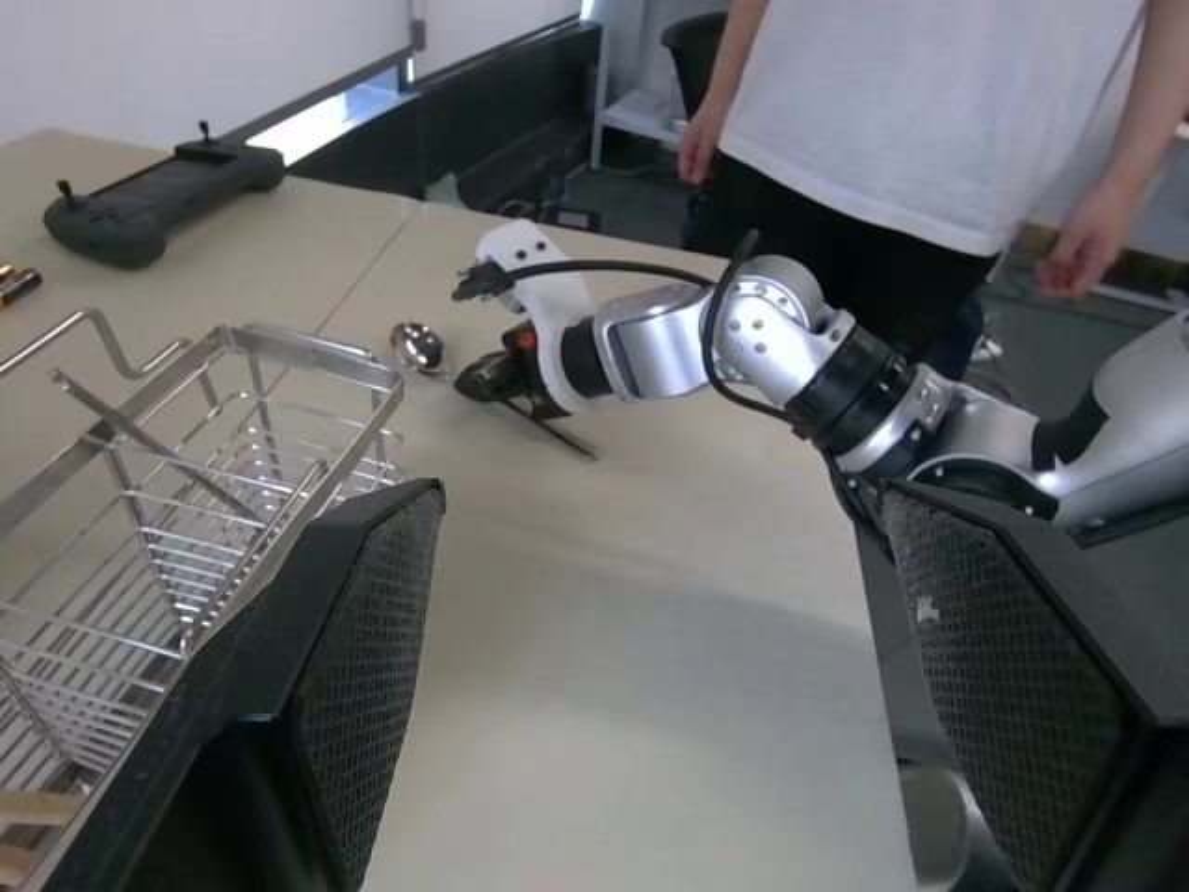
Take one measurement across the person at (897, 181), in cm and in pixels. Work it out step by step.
Physical size ≈ 52.1 cm
Edges: (688, 181), (1149, 181)
Size in the image = 1149 − 688 = 461 px
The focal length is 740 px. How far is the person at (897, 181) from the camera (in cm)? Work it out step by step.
Distance = focal length × physical size / size in the image = 740 × 52.1 / 461 = 83.6 cm
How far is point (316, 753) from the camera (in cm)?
6.2
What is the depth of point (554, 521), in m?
0.43
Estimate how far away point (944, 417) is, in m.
0.35
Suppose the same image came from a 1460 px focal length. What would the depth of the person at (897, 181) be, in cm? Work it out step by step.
Distance = focal length × physical size / size in the image = 1460 × 52.1 / 461 = 165.0 cm
